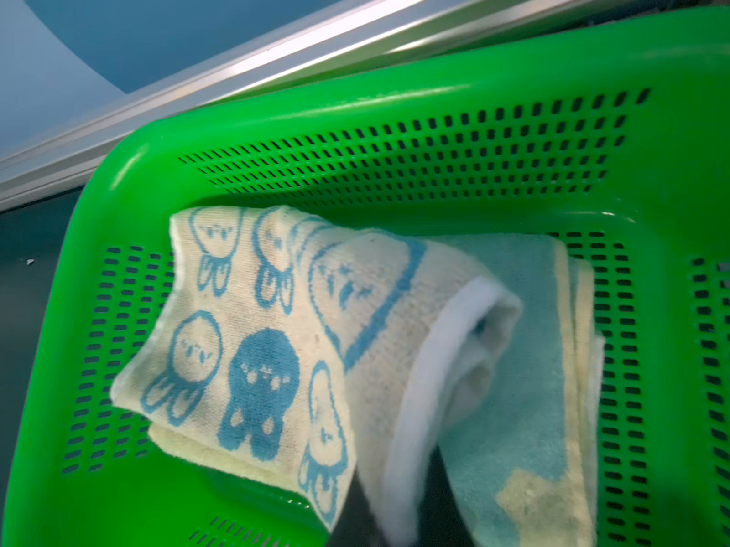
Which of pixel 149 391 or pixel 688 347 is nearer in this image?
pixel 688 347

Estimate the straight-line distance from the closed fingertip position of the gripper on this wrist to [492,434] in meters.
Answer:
0.075

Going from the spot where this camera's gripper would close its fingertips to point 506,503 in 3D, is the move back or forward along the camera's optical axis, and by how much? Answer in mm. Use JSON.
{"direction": "forward", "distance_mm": 40}

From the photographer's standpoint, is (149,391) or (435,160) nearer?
(435,160)

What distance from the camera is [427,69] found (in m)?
0.116

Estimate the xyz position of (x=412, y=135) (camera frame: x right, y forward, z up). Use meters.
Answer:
(0.022, 0.134, 0.058)

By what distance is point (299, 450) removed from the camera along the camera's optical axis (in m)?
0.171

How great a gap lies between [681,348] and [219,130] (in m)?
0.246

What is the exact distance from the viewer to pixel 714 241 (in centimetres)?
12.1

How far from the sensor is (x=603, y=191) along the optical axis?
0.142 metres

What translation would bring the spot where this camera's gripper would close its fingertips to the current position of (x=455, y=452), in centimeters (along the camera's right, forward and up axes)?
(3.8, 5.0, -3.4)

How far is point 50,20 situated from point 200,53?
8.1cm

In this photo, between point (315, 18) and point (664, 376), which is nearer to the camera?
point (664, 376)

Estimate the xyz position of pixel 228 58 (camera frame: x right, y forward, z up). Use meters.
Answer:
(-0.080, 0.179, 0.119)

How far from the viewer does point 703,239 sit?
0.409 ft

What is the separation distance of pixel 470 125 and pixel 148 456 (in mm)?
276

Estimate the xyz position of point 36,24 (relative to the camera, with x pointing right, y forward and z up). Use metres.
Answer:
(-0.200, 0.189, 0.142)

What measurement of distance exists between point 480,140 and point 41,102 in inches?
13.44

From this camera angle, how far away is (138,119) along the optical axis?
20.8 centimetres

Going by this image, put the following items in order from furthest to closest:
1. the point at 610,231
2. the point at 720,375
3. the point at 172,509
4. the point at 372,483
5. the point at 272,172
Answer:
the point at 172,509 → the point at 272,172 → the point at 610,231 → the point at 720,375 → the point at 372,483

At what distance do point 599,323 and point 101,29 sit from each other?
0.330 metres

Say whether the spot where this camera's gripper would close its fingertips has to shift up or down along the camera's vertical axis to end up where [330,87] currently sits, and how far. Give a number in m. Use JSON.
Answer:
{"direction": "up", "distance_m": 0.122}

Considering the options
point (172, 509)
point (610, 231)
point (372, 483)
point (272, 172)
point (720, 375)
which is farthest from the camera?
point (172, 509)

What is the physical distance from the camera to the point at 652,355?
140mm

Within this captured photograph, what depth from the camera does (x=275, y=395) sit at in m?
0.181

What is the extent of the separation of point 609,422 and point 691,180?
0.107 metres

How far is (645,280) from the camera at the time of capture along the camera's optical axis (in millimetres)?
144
